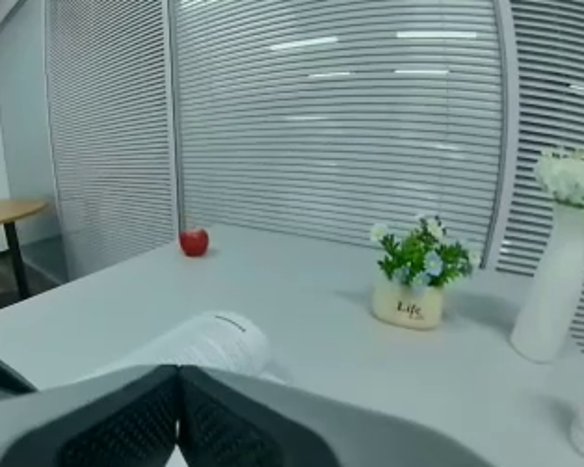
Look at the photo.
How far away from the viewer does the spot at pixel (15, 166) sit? 1632 mm
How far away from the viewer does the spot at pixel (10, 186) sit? 1763 mm
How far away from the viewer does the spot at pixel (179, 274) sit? 624 mm
